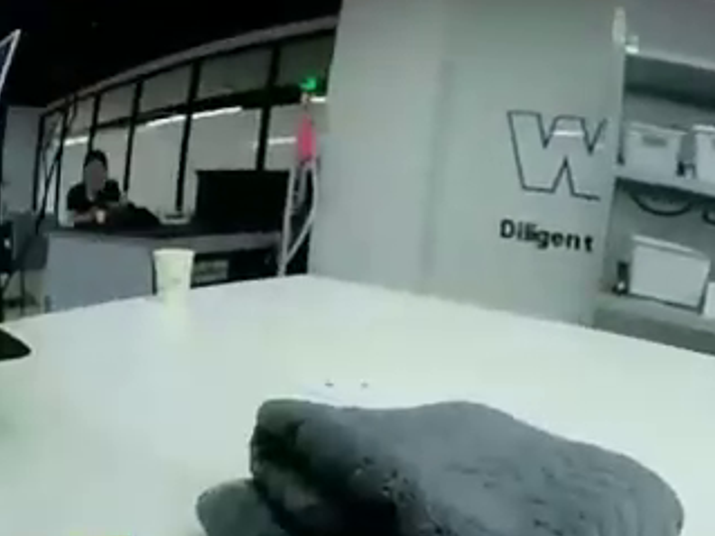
Tell me the distance from the viewpoint to pixel (84, 104).
Answer: 5.23m
Looking at this photo, what's the depth of pixel (619, 413)?
Answer: 0.43m
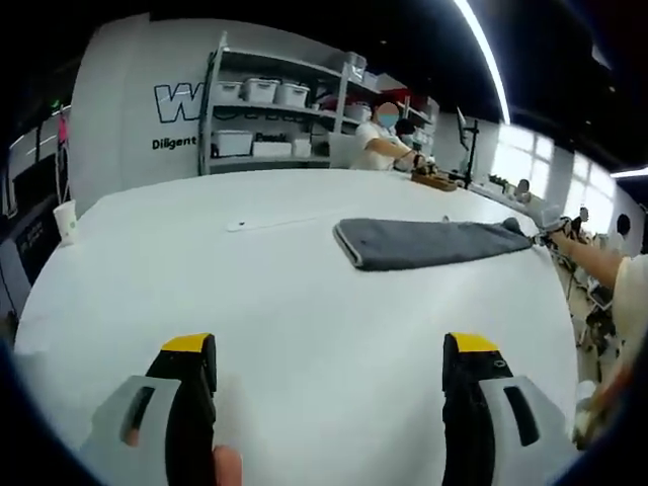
Tell me the distance from the viewpoint to pixel (470, 112).
Answer: 4.21m
Looking at this photo, what's the depth of pixel (212, 261)?
Answer: 0.25m
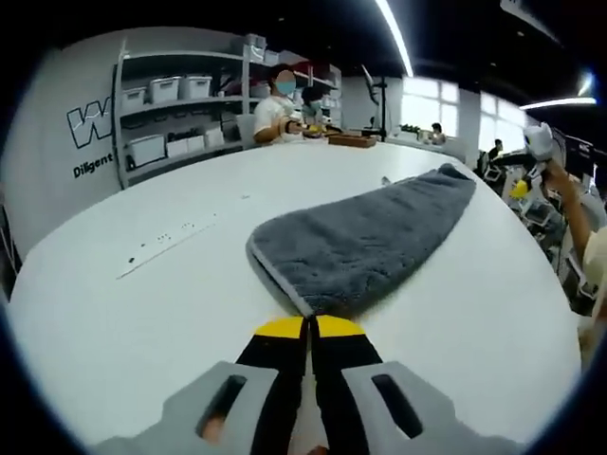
Tell me the distance from the viewpoint to pixel (392, 351).
Answer: 0.11m
Looking at this photo, what's the depth of pixel (192, 318)?
Answer: 0.13m
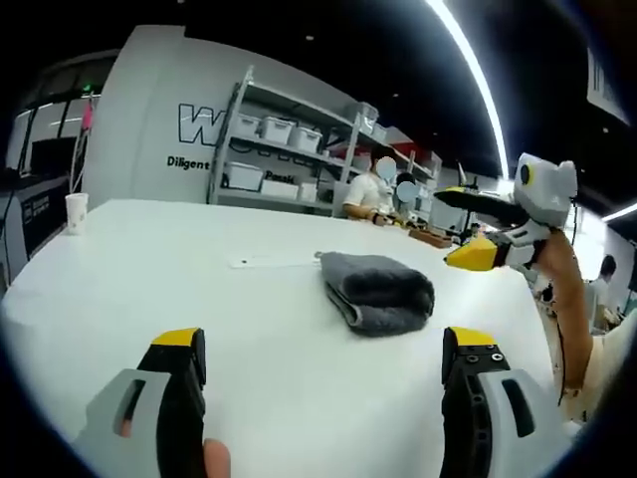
Tell me the distance from the viewpoint to pixel (398, 131).
Answer: 4.02m
Looking at this photo, what's the depth of pixel (186, 160)?
Answer: 1.93m
